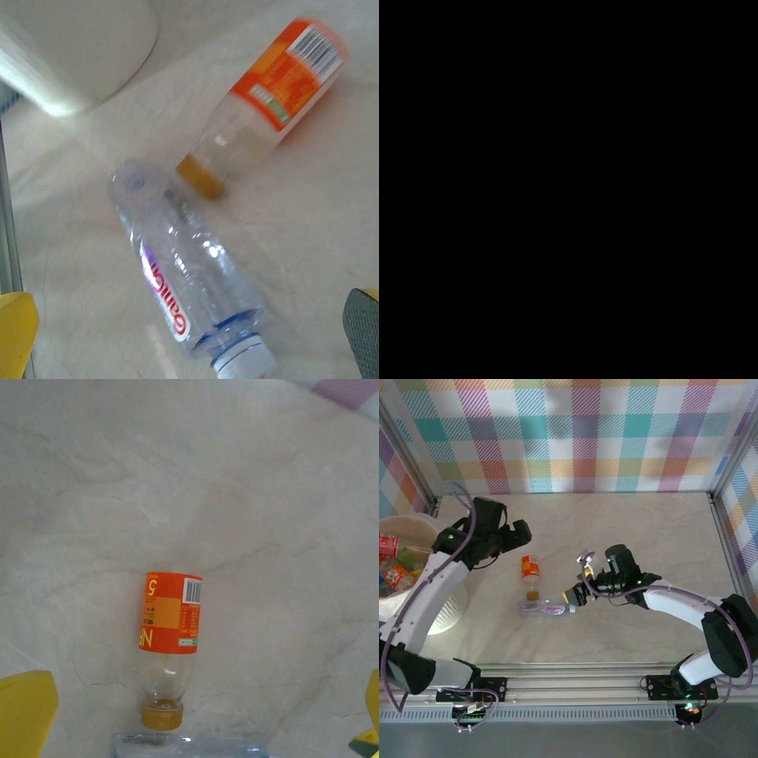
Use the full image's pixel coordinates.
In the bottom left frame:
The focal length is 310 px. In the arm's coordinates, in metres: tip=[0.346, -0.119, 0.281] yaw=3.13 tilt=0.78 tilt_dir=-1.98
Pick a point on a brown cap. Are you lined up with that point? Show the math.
Brown cap: at (162, 715)
Where the gripper would land, going straight down: (123, 659)
Offset right in the image ≈ 0.034 m
Offset up in the image ≈ -0.050 m
Image right, in the arm's axes = (cos(yaw), sin(yaw)) = (cos(3.13), sin(3.13)) = (-1.000, 0.012)
Image up, in the arm's axes = (-sin(yaw), cos(yaw)) = (-0.012, -1.000)
Move = offset right × image right + offset up × image up = 0.034 × (-1.000, 0.012) + (-0.050) × (-0.012, -1.000) = (-0.033, 0.050) m
Goal = tip + move = (0.346, -0.119) + (-0.033, 0.050) = (0.313, -0.069) m
Distance to move = √((-0.033)² + 0.050²) = 0.060 m
Lined up (within 0.02 m)? 0.060 ≥ 0.02, so no
